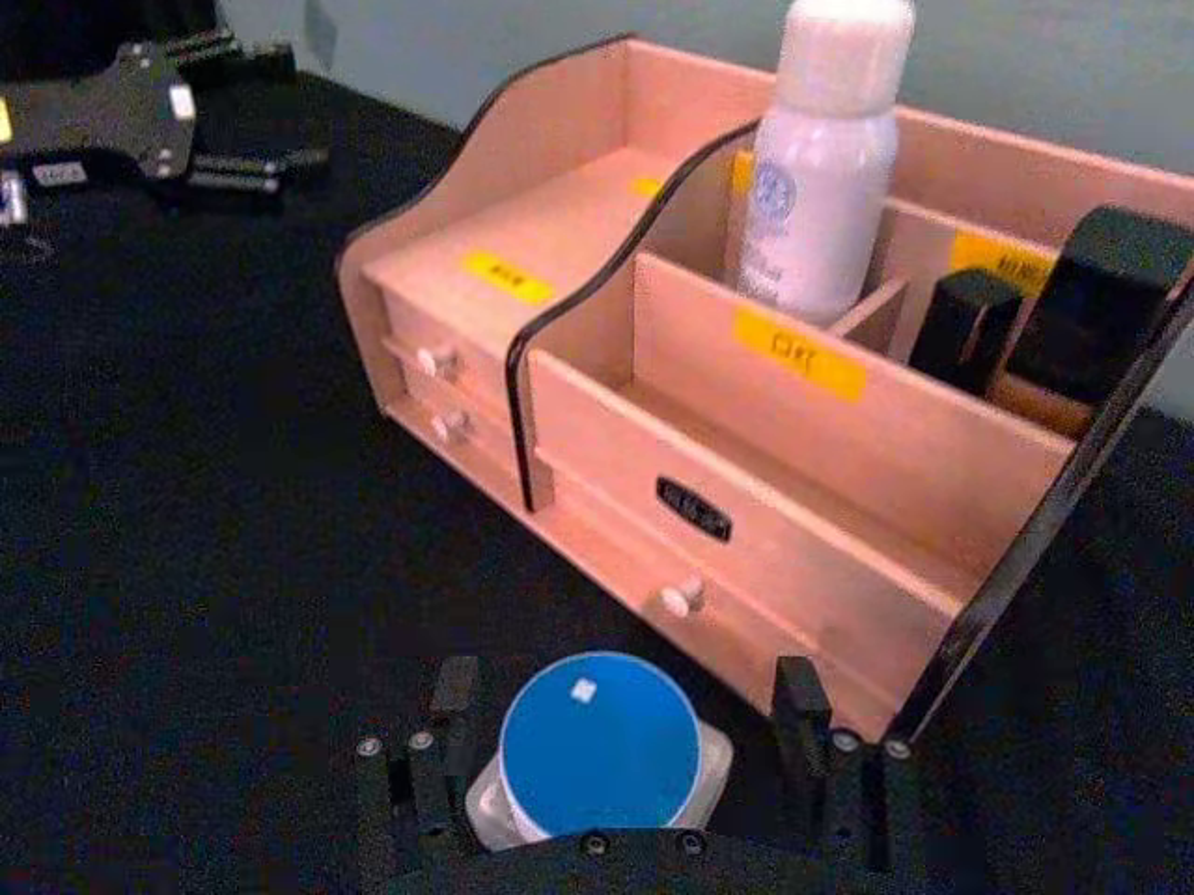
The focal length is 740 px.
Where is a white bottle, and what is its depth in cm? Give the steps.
Location: (821, 168)
Edges: (754, 140), (891, 168)
Size in the image = √((891 − 754)² + (168 − 140)²) = 140 px
Physical size ≈ 4.3 cm
Distance from the camera = focal length × physical size / size in the image = 740 × 4.3 / 140 = 22.7 cm
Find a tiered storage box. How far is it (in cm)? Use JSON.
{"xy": [616, 468], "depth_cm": 25.6}
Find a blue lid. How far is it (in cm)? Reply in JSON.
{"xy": [597, 748], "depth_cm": 19.3}
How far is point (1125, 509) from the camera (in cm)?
31.2
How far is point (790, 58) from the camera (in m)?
0.213
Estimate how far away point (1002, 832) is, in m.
0.225
